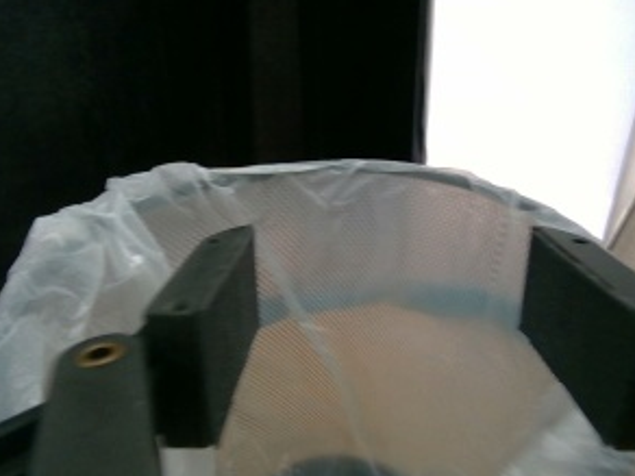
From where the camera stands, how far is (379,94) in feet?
4.491

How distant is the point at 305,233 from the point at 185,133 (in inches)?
43.11

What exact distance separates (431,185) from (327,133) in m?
1.290

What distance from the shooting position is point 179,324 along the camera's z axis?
0.072 meters

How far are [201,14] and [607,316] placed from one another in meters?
1.315

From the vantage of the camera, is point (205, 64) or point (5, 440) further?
point (205, 64)

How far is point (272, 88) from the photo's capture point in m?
1.413

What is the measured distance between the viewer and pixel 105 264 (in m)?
0.207

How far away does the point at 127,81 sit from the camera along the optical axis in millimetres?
1130

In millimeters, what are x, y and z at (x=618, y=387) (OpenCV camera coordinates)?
(47, 24, 71)

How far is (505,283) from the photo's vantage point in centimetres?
24.1

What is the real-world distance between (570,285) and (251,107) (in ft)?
4.555

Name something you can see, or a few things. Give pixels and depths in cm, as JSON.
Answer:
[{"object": "lined bin", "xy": [379, 331], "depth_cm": 29.8}]

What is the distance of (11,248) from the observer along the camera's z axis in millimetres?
1092

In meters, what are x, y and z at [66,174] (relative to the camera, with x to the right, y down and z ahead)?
(-0.571, -0.145, 1.112)

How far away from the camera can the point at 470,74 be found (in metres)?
1.532

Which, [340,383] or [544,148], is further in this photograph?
[544,148]

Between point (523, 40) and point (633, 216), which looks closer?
point (523, 40)
